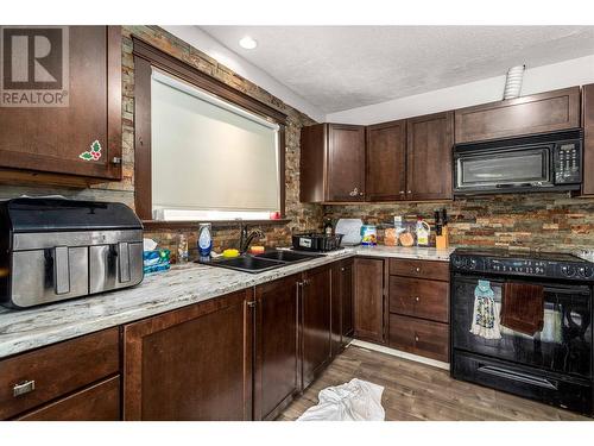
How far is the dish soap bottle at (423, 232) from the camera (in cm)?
294.5
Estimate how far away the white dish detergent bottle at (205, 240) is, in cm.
192.5
